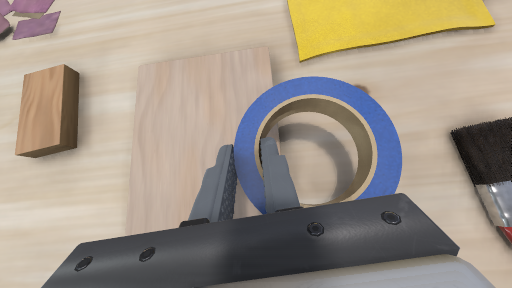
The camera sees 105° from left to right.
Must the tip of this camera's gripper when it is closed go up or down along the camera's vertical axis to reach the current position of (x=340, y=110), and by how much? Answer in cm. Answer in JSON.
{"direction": "up", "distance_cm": 3.1}

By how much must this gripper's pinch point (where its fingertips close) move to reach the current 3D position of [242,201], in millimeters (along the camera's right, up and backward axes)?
(-9, -52, -50)

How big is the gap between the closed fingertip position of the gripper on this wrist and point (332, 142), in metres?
0.114

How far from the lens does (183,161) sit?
0.723ft

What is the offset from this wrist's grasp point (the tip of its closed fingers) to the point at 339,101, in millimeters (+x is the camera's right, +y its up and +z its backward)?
(65, 37, 10)

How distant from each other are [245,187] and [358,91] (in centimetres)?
10.6

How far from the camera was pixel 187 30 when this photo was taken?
0.932 feet

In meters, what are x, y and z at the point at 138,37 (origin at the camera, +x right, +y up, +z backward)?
(-0.173, 0.157, -0.291)

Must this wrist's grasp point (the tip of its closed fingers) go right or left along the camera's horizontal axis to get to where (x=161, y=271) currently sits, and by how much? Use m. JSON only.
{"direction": "left", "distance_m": 0.020}

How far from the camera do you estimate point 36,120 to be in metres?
0.249

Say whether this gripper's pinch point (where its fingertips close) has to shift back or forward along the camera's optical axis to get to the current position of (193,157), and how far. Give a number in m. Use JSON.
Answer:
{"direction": "forward", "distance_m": 0.068}

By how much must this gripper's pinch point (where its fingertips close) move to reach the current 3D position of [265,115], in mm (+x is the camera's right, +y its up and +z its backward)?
(12, 27, 6)

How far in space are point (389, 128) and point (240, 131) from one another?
0.102 meters

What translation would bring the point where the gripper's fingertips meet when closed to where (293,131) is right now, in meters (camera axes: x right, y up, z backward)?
(0.049, 0.021, -0.077)

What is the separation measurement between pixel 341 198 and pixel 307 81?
0.289 feet

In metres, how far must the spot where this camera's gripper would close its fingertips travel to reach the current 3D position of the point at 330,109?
0.072

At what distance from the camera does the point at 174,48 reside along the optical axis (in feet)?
0.915

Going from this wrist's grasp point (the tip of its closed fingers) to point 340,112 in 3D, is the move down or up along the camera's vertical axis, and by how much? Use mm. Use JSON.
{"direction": "up", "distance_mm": 30}

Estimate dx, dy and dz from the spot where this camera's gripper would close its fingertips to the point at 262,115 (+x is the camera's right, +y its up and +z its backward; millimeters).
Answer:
(10, 28, 6)

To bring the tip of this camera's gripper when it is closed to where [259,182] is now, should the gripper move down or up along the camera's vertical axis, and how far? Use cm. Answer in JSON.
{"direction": "down", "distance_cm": 2.0}
